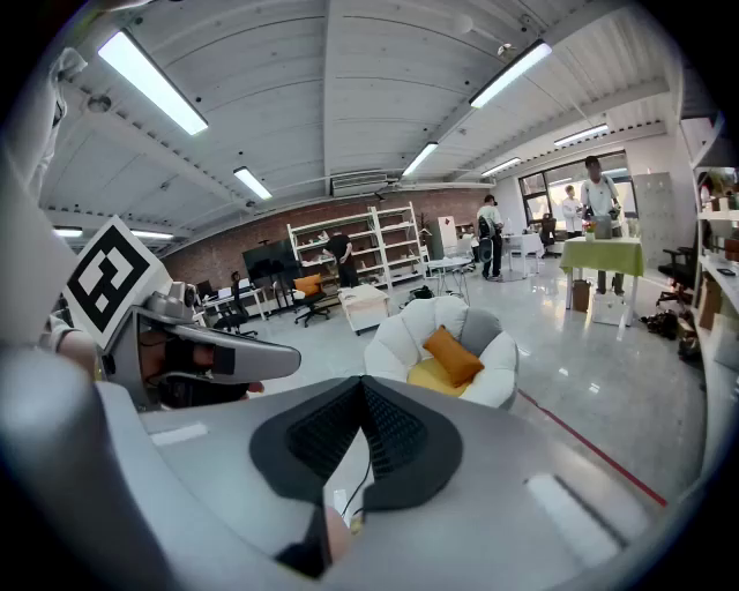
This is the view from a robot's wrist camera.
1. What's the depth to pixel column 423, row 180?
(1) 9.22 m
(2) 18.46 m
(3) 2.30 m
(4) 4.60 m
(4)
2. Need depth of pixel column 255, row 269 from the camera.
(1) 8.01 m
(2) 3.66 m
(2)
3. Taking pixel column 367, row 143 as the closer one, how much farther is pixel column 278, row 202?
(1) 0.63 m
(2) 1.39 m
(3) 0.29 m
(4) 0.13 m
(2)
4. Answer this for the image: pixel column 320, row 133 closer to the camera than pixel column 268, row 177?
(1) Yes
(2) No
(1)
5. Along the viewing direction, how far away is pixel column 492, row 359?
(1) 2.89 m
(2) 0.38 m
(3) 0.74 m
(4) 1.46 m
(3)
6. Could you tell me how far apart pixel column 268, row 177 and pixel column 320, row 133 really are?
(1) 2.75 m
(2) 1.46 m
(2)
